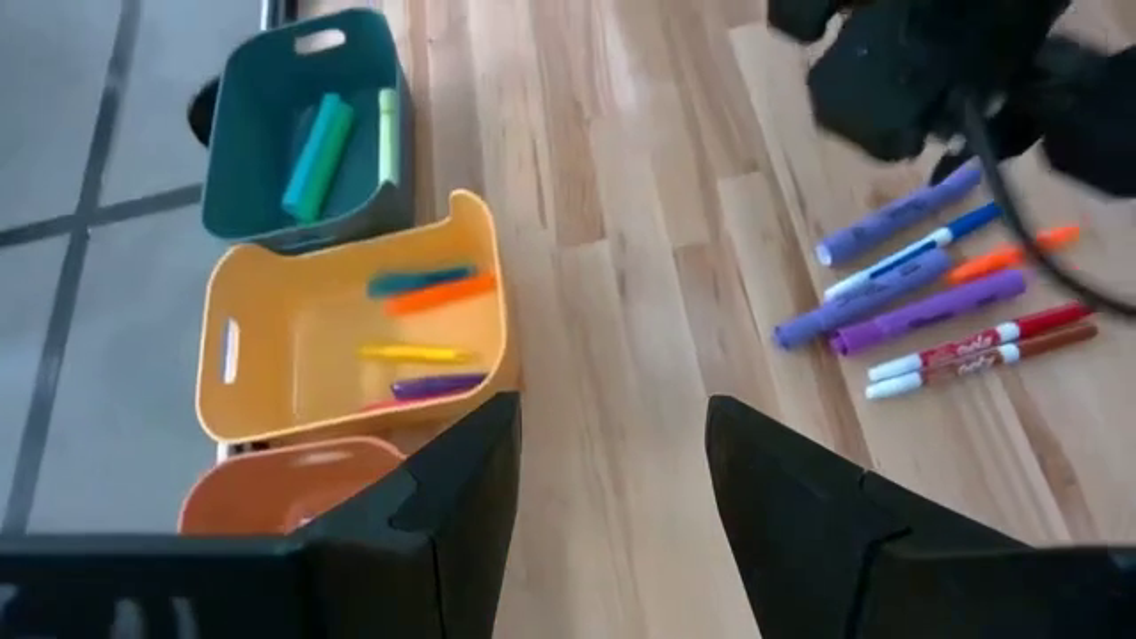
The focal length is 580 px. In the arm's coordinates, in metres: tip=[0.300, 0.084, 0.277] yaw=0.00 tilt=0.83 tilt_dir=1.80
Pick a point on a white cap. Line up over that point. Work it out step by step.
White cap: at (900, 384)
Going straight down, the gripper lands at: (697, 549)
Error right in the image ≈ 0.132 m
Error up in the image ≈ 0.092 m
Image right, in the arm's axes = (cos(yaw), sin(yaw)) = (cos(0.00), sin(0.00)) = (1.000, 0.000)
Image up, in the arm's axes = (-sin(yaw), cos(yaw)) = (0.000, 1.000)
Move = error right × image right + error up × image up = 0.132 × (1.000, 0.000) + 0.092 × (0.000, 1.000) = (0.132, 0.092) m
New position = tip + move = (0.300, 0.084) + (0.132, 0.092) = (0.432, 0.176) m
Distance to move = √(0.132² + 0.092²) = 0.161 m
Lined up before the move (within 0.02 m)? 0.161 ≥ 0.02, so no
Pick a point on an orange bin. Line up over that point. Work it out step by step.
Orange bin: at (290, 387)
Going straight down, the gripper lands at: (697, 549)
Error right in the image ≈ -0.288 m
Error up in the image ≈ 0.116 m
Image right, in the arm's axes = (cos(yaw), sin(yaw)) = (cos(0.00), sin(0.00)) = (1.000, 0.000)
Image up, in the arm's axes = (-sin(yaw), cos(yaw)) = (0.000, 1.000)
Move = error right × image right + error up × image up = -0.288 × (1.000, 0.000) + 0.116 × (0.000, 1.000) = (-0.288, 0.116) m
New position = tip + move = (0.300, 0.084) + (-0.288, 0.116) = (0.012, 0.200) m
Distance to move = √((-0.288)² + 0.116²) = 0.310 m
Lined up before the move (within 0.02 m)? 0.310 ≥ 0.02, so no
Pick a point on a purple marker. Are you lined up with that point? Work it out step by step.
Purple marker: at (1000, 286)
Going straight down, the gripper lands at: (697, 549)
Error right in the image ≈ 0.200 m
Error up in the image ≈ 0.147 m
Image right, in the arm's axes = (cos(yaw), sin(yaw)) = (cos(0.00), sin(0.00)) = (1.000, 0.000)
Image up, in the arm's axes = (-sin(yaw), cos(yaw)) = (0.000, 1.000)
Move = error right × image right + error up × image up = 0.200 × (1.000, 0.000) + 0.147 × (0.000, 1.000) = (0.200, 0.147) m
New position = tip + move = (0.300, 0.084) + (0.200, 0.147) = (0.500, 0.231) m
Distance to move = √(0.200² + 0.147²) = 0.248 m
Lined up (within 0.02 m)? 0.248 ≥ 0.02, so no
